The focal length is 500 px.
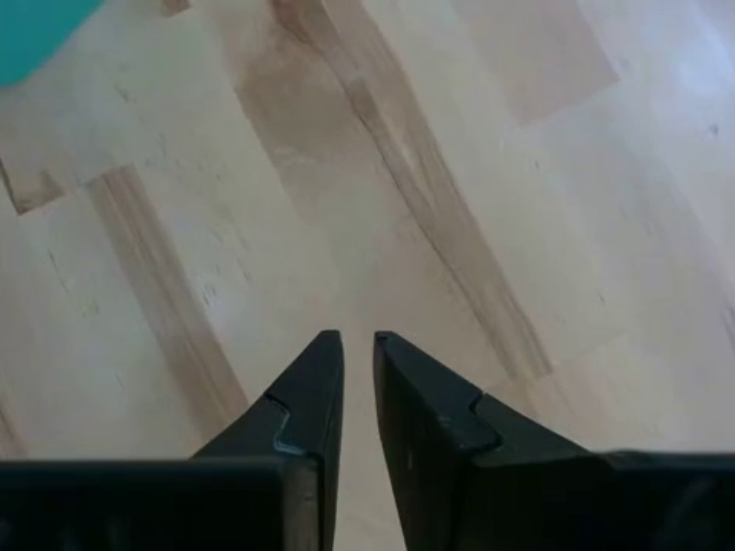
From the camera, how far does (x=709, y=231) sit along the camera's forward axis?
0.640 ft

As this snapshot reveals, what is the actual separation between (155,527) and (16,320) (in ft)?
0.533

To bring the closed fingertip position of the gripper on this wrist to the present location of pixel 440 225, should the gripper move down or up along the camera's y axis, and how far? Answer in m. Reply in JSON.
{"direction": "up", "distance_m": 0.036}

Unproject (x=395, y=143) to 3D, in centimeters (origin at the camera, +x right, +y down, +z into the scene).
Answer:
(1.0, -4.8, 18.3)

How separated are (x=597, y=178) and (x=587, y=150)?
0.43 inches

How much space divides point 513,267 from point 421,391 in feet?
0.376

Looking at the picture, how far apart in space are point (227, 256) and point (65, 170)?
0.065 metres

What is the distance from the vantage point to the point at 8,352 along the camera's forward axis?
158 mm

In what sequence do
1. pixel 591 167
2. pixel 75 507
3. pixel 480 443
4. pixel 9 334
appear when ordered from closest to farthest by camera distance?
pixel 75 507 → pixel 480 443 → pixel 9 334 → pixel 591 167

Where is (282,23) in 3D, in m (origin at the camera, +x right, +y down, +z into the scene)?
(-0.032, -0.093, 0.182)

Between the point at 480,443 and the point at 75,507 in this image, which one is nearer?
the point at 75,507

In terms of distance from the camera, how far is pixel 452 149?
18.6 centimetres

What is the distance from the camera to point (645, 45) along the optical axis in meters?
0.199

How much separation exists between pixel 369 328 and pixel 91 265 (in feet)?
0.326

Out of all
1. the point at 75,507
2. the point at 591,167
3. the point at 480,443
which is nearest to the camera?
the point at 75,507

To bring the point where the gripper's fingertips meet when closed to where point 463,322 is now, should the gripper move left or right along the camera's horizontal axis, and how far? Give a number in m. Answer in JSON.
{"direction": "right", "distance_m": 0.033}

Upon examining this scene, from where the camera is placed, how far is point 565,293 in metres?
0.186

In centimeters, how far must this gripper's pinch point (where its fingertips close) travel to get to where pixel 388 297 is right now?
6.9

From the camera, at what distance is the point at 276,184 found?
176 millimetres

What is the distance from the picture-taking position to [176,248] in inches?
6.66

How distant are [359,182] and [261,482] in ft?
0.502

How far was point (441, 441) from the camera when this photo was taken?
2.83 inches

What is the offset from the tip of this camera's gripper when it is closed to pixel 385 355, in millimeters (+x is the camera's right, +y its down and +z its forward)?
(3, -2, -9)

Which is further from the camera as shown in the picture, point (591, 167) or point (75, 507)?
point (591, 167)

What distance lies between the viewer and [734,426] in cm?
18.9

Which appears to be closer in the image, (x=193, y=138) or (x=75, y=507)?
(x=75, y=507)

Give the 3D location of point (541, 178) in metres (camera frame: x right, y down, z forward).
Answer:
(0.063, -0.036, 0.189)
